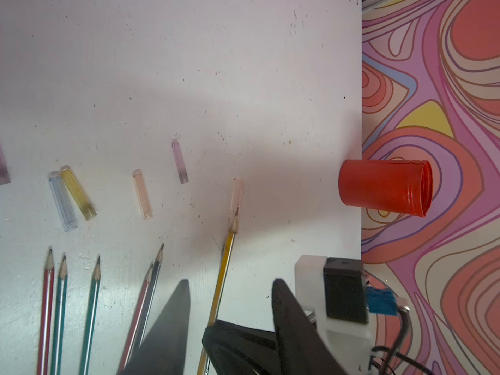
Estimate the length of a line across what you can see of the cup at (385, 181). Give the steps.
Actual size ≈ 9.8 cm
Edges: (385, 210), (386, 160)
Size in the image = √((386 - 385)² + (210 - 160)²) = 50 px
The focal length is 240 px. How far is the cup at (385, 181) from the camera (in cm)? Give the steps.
Distance from the camera = focal length × actual size / size in the image = 240 × 9.8 / 50 = 47.0 cm
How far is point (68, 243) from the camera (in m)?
0.218
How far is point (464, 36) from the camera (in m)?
0.525
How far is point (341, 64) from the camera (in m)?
0.562
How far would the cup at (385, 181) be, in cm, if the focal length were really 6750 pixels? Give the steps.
Distance from the camera = focal length × actual size / size in the image = 6750 × 9.8 / 50 = 1323.0 cm
